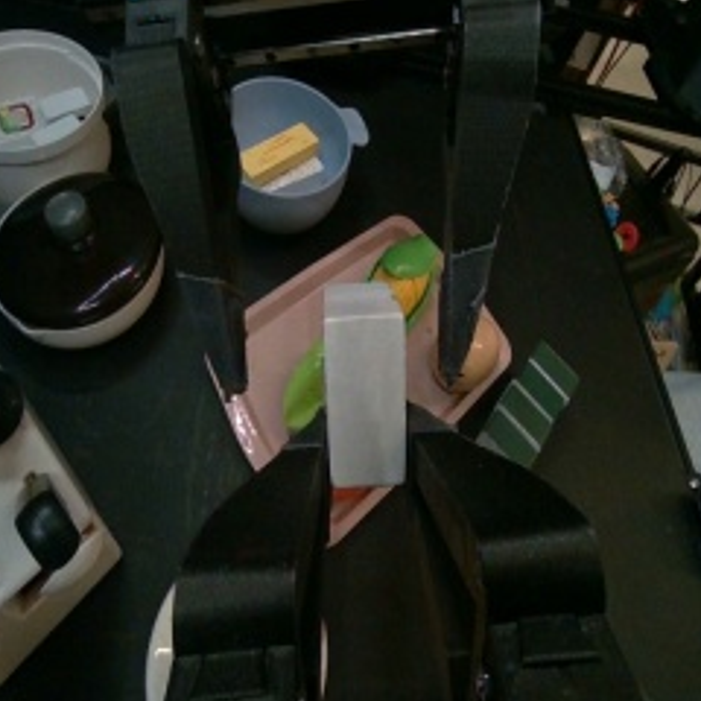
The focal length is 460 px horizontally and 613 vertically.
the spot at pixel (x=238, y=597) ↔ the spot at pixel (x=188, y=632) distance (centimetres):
0.8
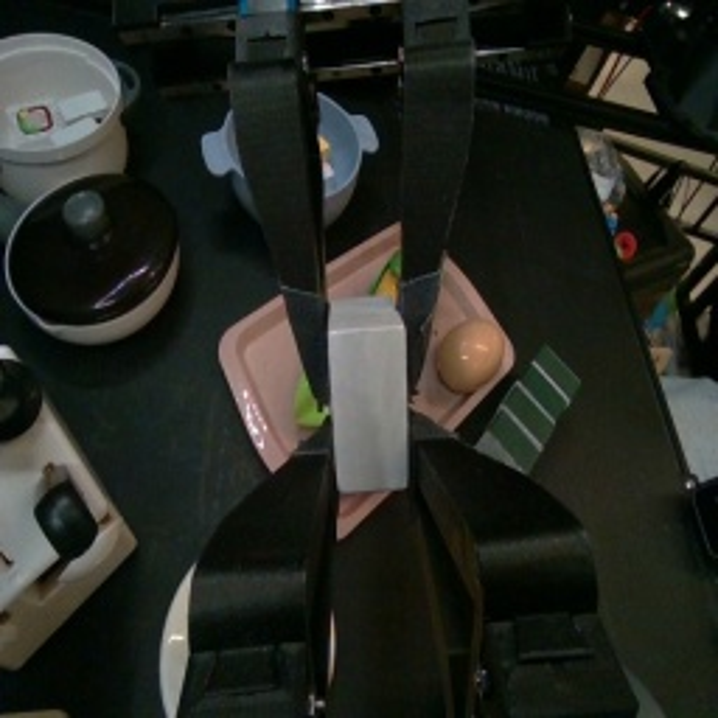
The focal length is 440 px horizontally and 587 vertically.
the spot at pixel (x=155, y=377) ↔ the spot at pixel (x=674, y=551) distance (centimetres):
43.3
